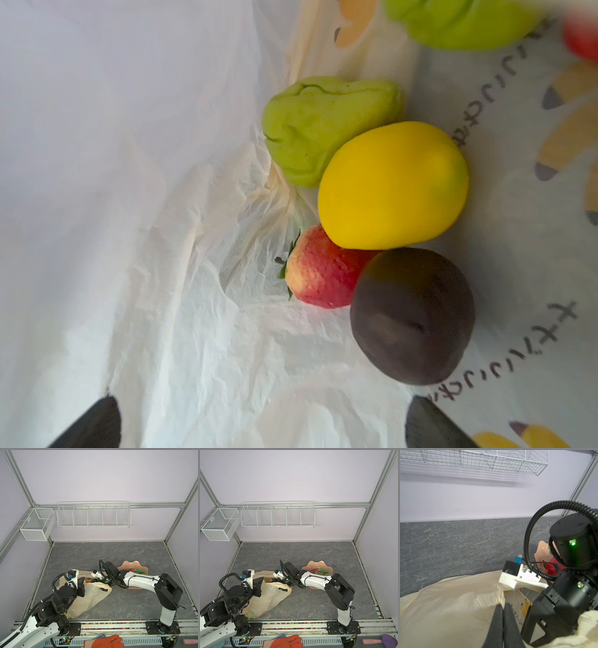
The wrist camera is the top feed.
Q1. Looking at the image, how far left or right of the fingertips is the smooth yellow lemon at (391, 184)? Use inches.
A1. 2.5 in to the right.

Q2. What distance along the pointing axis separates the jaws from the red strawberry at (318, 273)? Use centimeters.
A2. I'd say 9.9 cm.

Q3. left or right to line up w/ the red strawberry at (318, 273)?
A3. Right, judging by the image.

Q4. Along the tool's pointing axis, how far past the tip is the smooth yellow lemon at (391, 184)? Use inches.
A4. Looks like 3.6 in.

